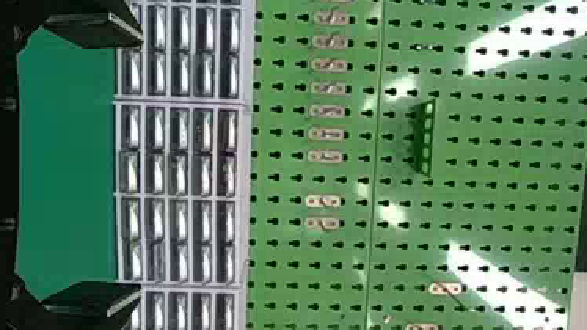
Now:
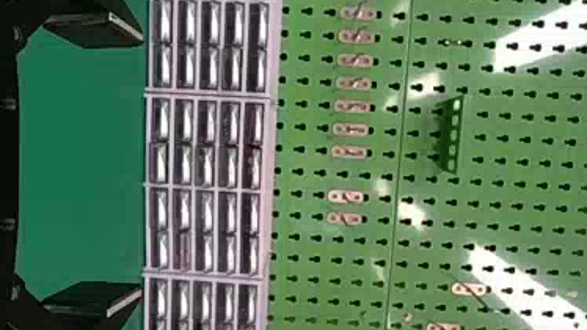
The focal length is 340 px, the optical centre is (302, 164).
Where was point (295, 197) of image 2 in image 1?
[272, 203]
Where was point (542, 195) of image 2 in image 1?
[512, 195]
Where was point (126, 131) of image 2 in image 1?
[94, 140]
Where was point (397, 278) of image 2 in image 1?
[376, 281]
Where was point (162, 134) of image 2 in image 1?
[132, 142]
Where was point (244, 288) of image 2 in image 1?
[221, 297]
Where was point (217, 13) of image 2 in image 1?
[187, 18]
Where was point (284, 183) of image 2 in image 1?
[261, 189]
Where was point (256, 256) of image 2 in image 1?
[233, 265]
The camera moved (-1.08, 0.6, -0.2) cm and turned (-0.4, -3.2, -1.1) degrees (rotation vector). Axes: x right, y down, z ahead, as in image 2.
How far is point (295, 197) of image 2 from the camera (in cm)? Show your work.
Same point in image 1: (272, 203)
Lens distortion: small
Corrected for the turn = (272, 203) rotated by (0.4, 3.2, 1.1) degrees = (290, 200)
Disparity in x = 290 - 295 = -5 px, too small to triangulate
Estimated depth ≈ 76.4 cm
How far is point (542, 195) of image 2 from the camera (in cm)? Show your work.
Same point in image 1: (512, 195)
Lens distortion: small
Corrected for the turn = (512, 195) rotated by (0.4, 3.2, 1.1) degrees = (538, 198)
Disparity in x = 538 - 542 = -4 px, too small to triangulate
Estimated depth ≈ 74.7 cm
